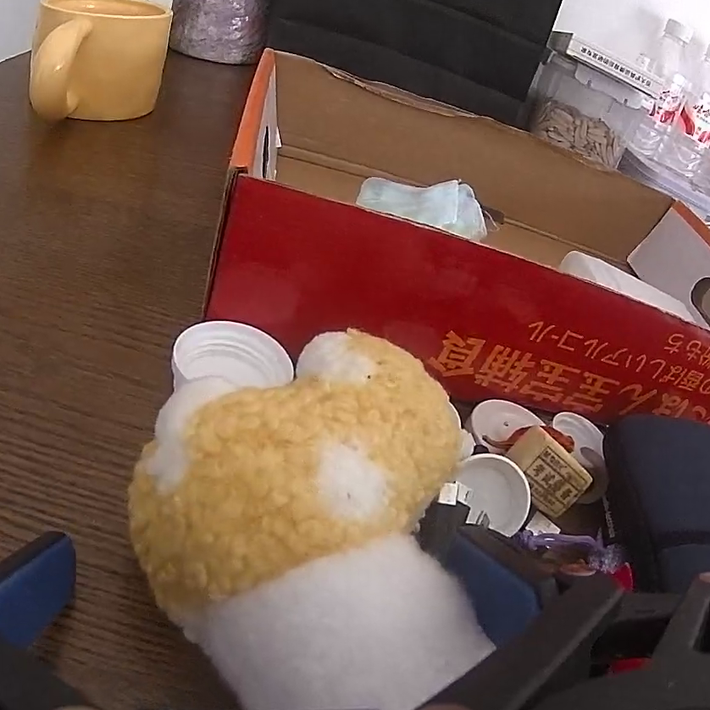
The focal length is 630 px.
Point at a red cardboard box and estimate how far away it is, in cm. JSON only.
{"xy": [306, 262], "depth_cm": 21.1}
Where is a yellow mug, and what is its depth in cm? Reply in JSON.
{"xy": [98, 52], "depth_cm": 35.8}
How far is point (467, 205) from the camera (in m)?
0.272
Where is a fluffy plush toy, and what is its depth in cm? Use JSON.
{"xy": [277, 507], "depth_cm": 12.0}
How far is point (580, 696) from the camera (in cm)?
5.9
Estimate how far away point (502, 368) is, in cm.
23.5
